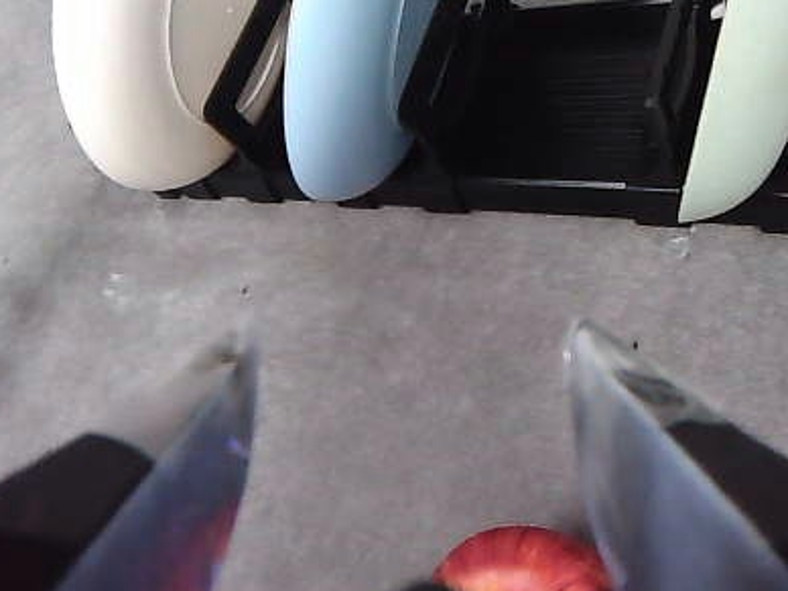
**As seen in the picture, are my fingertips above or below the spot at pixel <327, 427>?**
above

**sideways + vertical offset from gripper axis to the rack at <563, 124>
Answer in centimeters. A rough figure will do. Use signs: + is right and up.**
(7, -6)

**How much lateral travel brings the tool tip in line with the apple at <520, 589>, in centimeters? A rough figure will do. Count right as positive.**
3

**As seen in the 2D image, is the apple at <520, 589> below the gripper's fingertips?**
yes

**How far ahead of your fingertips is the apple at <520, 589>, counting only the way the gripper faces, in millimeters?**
92

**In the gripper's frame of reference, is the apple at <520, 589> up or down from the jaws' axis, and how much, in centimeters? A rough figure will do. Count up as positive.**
-14

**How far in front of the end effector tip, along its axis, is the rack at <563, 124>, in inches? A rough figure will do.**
12

